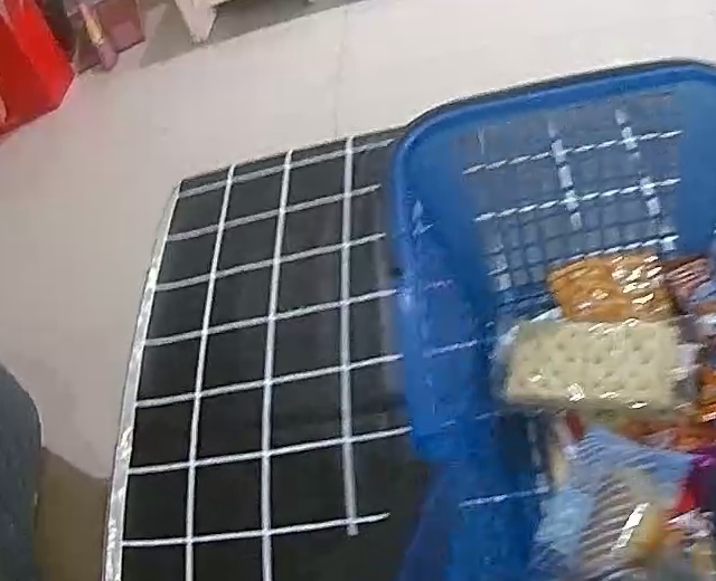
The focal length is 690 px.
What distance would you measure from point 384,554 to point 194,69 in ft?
5.218

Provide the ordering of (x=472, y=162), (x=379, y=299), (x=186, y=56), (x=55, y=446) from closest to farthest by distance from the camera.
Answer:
(x=472, y=162) < (x=379, y=299) < (x=55, y=446) < (x=186, y=56)

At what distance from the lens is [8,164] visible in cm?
159.2

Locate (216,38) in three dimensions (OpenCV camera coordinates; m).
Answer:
(-0.377, -0.600, 1.594)

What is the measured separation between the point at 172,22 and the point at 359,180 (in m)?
1.491

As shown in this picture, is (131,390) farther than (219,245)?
No

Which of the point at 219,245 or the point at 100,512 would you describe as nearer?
the point at 219,245

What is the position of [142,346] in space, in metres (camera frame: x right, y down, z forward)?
(-0.151, 0.037, 0.458)

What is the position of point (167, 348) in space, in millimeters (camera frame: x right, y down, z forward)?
(-130, 37, 450)

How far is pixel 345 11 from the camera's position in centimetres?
148.3

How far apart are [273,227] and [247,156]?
2.714ft

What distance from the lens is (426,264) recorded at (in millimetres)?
284

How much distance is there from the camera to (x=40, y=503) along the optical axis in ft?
2.094

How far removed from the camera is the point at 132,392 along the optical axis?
0.437 metres

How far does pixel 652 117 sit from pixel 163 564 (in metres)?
0.352

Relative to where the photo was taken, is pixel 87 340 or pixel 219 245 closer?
pixel 219 245

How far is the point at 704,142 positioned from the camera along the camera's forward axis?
298 millimetres

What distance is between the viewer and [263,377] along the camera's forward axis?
0.410 meters

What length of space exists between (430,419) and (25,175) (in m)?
1.595

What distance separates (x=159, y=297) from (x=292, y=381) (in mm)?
140

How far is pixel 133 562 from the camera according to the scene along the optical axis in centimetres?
36.6

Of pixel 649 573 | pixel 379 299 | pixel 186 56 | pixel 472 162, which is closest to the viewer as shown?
pixel 649 573

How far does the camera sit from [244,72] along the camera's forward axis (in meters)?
1.454
